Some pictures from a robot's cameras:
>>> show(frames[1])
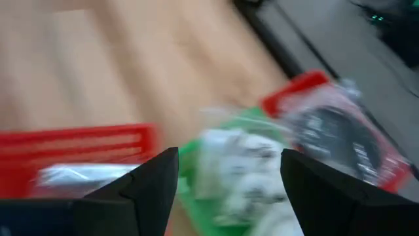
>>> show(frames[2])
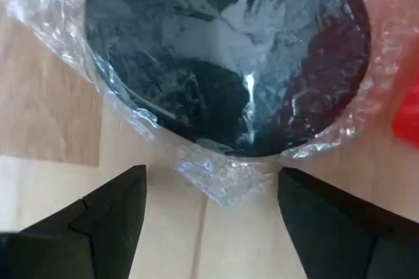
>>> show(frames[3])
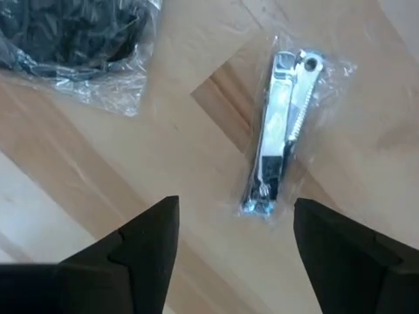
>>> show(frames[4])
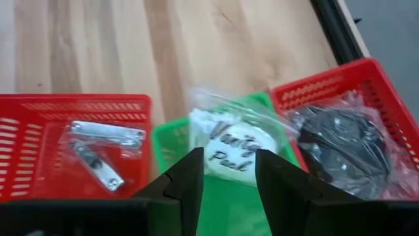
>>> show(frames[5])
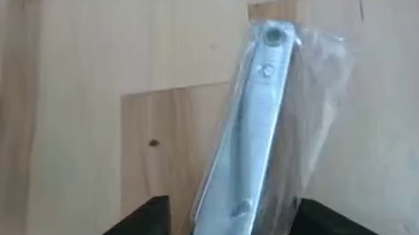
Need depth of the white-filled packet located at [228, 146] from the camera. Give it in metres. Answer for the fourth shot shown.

0.180 m

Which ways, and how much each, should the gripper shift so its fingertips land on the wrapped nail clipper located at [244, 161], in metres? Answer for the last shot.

right by 0.000 m / up by 0.023 m / back by 0.018 m

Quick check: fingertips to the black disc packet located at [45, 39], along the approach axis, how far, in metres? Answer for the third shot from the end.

0.034 m

